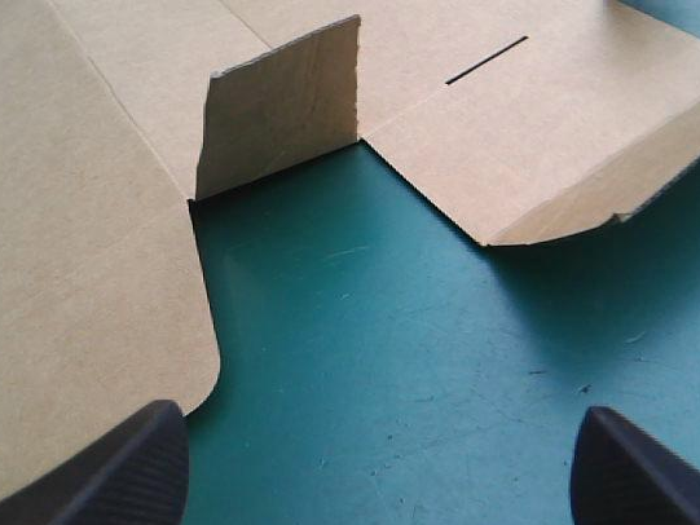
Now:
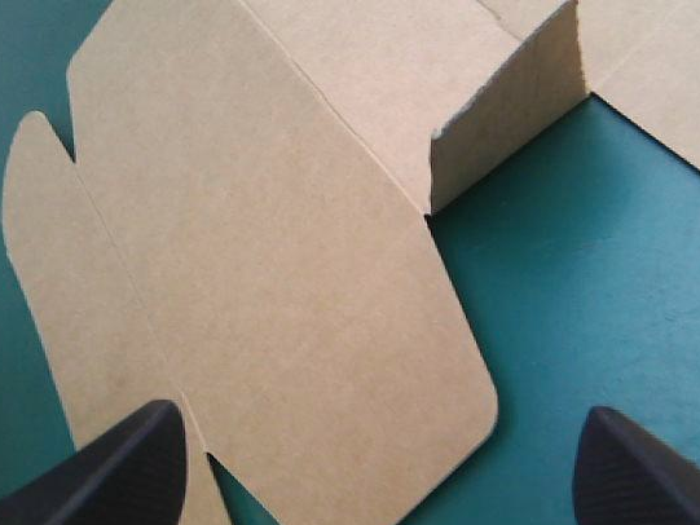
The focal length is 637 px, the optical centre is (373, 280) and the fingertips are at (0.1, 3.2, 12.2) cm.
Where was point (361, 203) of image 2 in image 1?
[124, 183]
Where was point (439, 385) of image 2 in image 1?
[160, 356]
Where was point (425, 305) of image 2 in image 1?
[166, 280]
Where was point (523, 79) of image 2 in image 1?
[304, 77]
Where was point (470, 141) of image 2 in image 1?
[247, 113]
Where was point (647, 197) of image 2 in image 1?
[390, 223]
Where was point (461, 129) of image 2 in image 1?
[240, 88]
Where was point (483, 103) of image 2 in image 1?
[265, 72]
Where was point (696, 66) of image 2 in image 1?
[444, 133]
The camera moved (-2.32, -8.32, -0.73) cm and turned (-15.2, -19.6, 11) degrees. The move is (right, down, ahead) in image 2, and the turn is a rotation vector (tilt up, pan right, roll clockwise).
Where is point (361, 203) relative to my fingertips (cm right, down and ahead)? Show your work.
In image 1: (124, 183)
Lens distortion: small
With the camera's turn undone = (124, 183) rotated by (15.2, 19.6, -11) degrees = (315, 43)
Shift in y = 43 − 203 = -160 px
Pixels from centre = 43 − 280 = -237 px
Depth = (focal length × move down − pixels from centre × move ahead) / shift = (637 × (-8.32) − (-237) × (-0.73)) / (-160) = (-5299.84 − 173.01) / (-160) = -5472.85 / (-160) = 34.2 cm
Right of the camera = (x − centre x) × depth / focal length = (361 − 373) × 34.2 / 637 = -0.6 cm
Down from the camera = (y − centre y) × depth / focal length = (203 − 280) × 34.2 / 637 = -4.1 cm
From the fingertips = (right, down, depth) − fingertips = (-0.6, -4.1, 34.2) − (0.1, 3.2, 12.2) = (-0.7, -7.3, 22.0) cm
Would the fingertips close on that exact spot? no
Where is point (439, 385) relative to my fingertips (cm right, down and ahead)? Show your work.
In image 1: (160, 356)
Lens distortion: small
With the camera's turn undone = (160, 356) rotated by (15.2, 19.6, -11) degrees = (387, 203)
Shift in y = 203 − 385 = -182 px
Pixels from centre = 203 − 280 = -77 px
Depth = (focal length × move down − pixels from centre × move ahead) / shift = (637 × (-8.32) − (-77) × (-0.73)) / (-182) = (-5299.84 − 56.21) / (-182) = -5356.05 / (-182) = 29.4 cm
Right of the camera = (x − centre x) × depth / focal length = (439 − 373) × 29.4 / 637 = 3.0 cm
Down from the camera = (y − centre y) × depth / focal length = (385 − 280) × 29.4 / 637 = 4.8 cm
From the fingertips = (right, down, depth) − fingertips = (3.0, 4.8, 29.4) − (0.1, 3.2, 12.2) = (2.9, 1.6, 17.2) cm
Would the fingertips close on that exact spot? no
